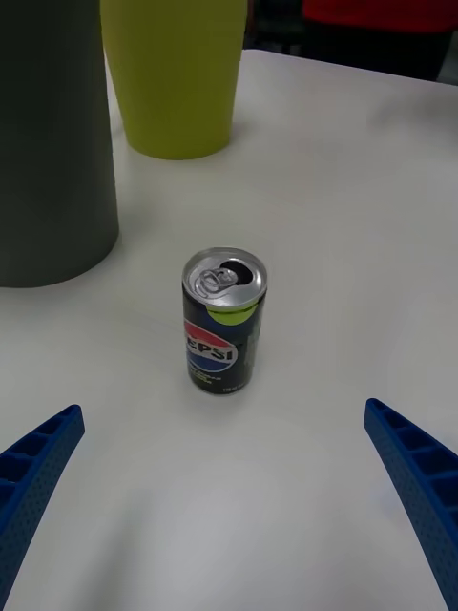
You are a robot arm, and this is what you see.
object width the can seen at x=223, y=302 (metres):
0.048
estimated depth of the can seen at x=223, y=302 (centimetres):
21.3
